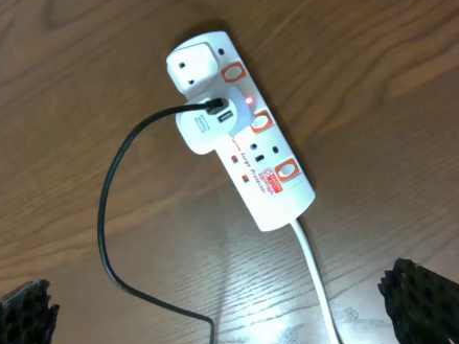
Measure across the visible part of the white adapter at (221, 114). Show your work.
Actual span ≈ 20.5 cm
Endpoints: (182, 44), (283, 225)
Span in pixels = √((283 - 182)² + (225 - 44)²) = 207 px
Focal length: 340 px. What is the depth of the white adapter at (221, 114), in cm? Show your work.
Depth = focal length · actual span / span in pixels = 340 · 20.5 / 207 = 33.7 cm
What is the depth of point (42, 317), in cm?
9.5
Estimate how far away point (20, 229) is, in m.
0.446
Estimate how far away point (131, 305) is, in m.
0.426
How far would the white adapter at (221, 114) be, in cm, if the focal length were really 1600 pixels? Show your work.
Depth = focal length · actual span / span in pixels = 1600 · 20.5 / 207 = 158.5 cm
